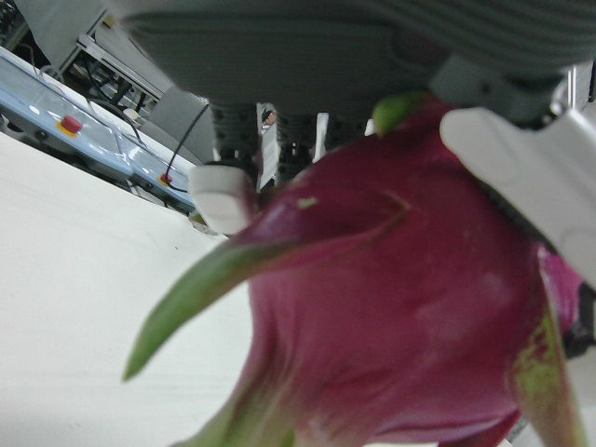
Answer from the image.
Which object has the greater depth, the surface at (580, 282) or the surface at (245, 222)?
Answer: The surface at (245, 222) is farther.
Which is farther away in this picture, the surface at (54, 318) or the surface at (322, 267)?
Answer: The surface at (54, 318).
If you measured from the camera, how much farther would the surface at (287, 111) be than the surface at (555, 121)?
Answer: 32 millimeters more distance.
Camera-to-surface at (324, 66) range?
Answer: Its depth is about 85 millimeters.
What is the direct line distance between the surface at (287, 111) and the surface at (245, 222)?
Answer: ~35 millimeters
